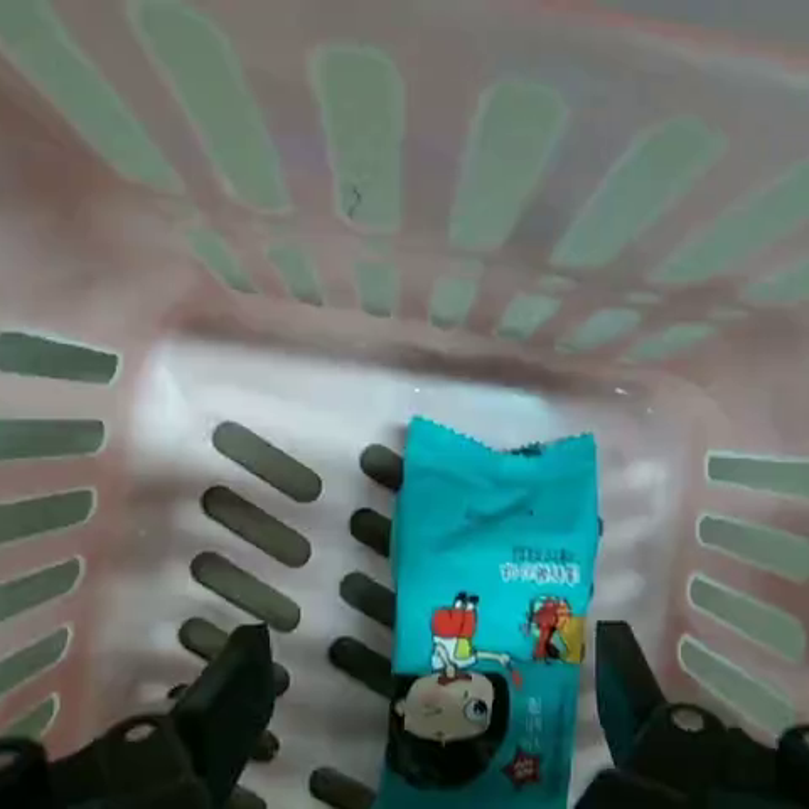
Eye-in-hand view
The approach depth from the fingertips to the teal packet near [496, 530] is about 0.005 m.
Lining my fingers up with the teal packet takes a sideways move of 0.014 m to the right.
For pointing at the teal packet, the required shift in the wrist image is up.
